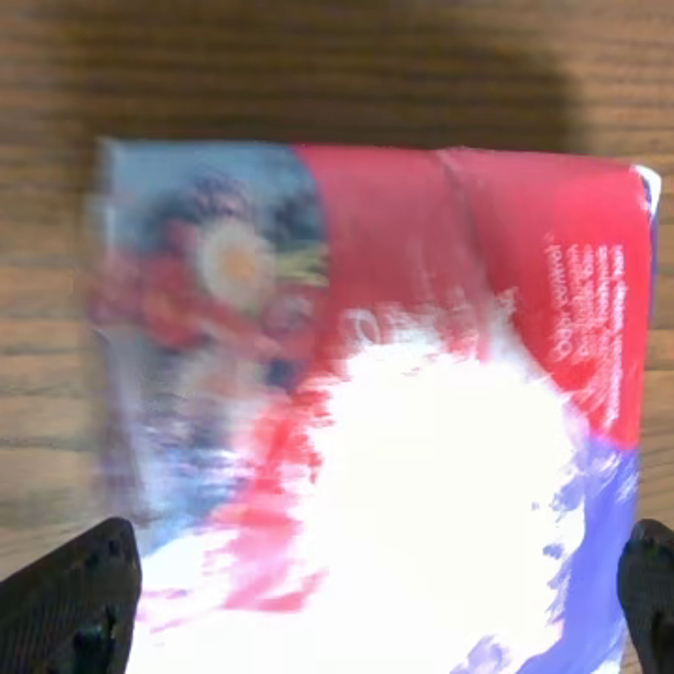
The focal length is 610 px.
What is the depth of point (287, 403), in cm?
11.5
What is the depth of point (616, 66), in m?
0.18
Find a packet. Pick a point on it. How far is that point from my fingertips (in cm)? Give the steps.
Where the fingertips would meet: pixel (372, 553), depth: about 9.5 cm
Packet: pixel (367, 307), depth: about 11.5 cm
Forward = object depth - fingertip depth = 11.5 - 9.5 = 2.0 cm
Right of the fingertips: about -0.1 cm
Down from the fingertips: about -3.9 cm
Straight-line distance = sqrt(forward^2 + right^2 + down^2) = sqrt(2.0^2 + (-0.1)^2 + (-3.9)^2) = 4.4 cm
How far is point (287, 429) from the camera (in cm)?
11.6
